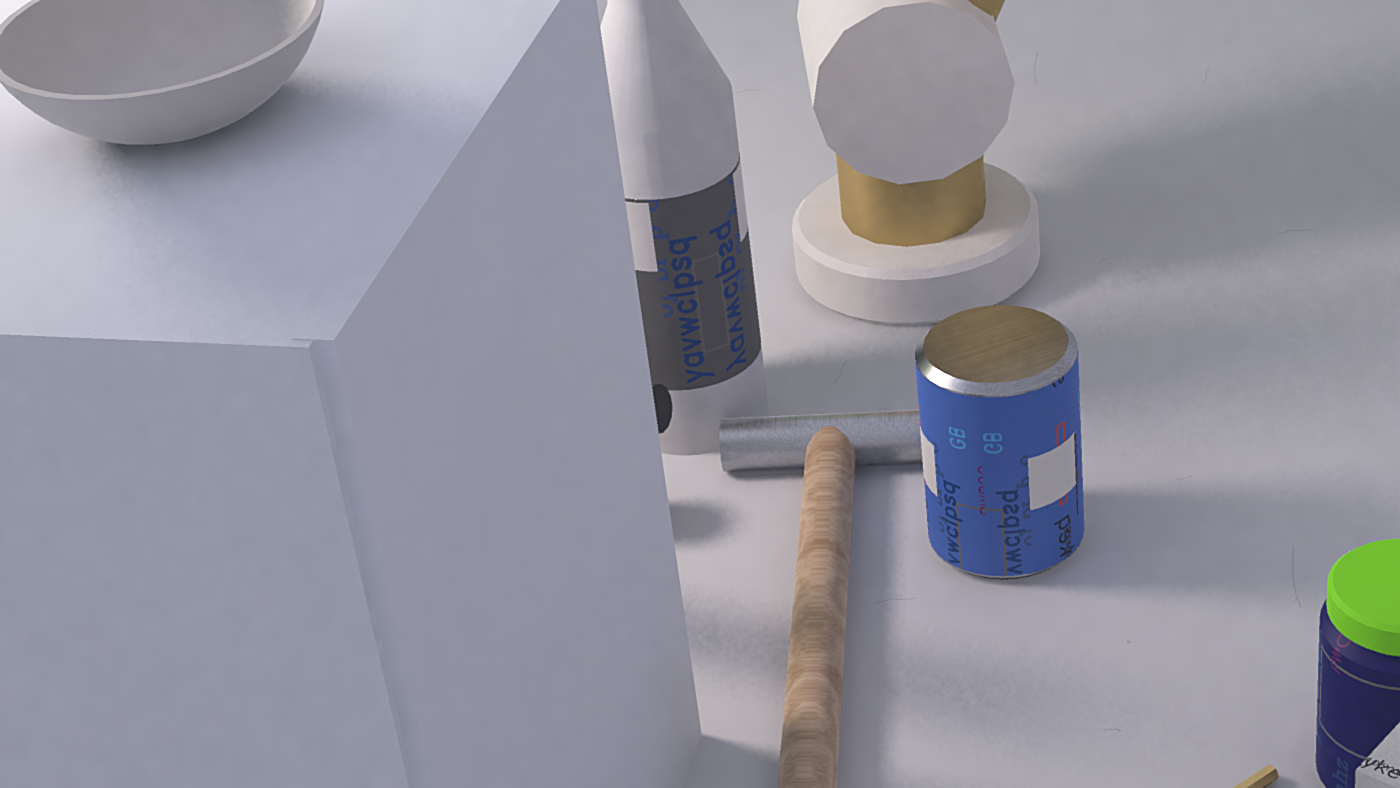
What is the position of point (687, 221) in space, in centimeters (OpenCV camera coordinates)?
(-0.6, -8.3, 124.2)

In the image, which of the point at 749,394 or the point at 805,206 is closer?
the point at 749,394

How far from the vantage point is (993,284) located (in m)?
1.392

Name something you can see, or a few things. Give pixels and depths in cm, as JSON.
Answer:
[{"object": "bowl", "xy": [152, 60], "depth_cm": 88.5}]

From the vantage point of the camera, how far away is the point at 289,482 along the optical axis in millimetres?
753

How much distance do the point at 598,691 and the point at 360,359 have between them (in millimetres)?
276

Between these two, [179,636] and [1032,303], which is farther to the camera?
[1032,303]

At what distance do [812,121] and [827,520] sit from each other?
461 mm

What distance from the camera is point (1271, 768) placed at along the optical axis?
1065 millimetres

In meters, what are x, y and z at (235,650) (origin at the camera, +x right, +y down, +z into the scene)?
(-0.144, 0.080, 0.797)

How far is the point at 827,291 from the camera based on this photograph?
1408mm

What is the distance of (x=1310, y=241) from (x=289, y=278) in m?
0.812

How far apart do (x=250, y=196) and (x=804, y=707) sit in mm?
402

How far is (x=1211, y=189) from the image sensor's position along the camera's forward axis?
148.5 cm

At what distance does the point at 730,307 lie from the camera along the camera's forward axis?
1279mm

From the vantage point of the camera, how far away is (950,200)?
1389 mm

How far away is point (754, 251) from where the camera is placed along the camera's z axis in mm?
1483

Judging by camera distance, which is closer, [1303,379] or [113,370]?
[113,370]
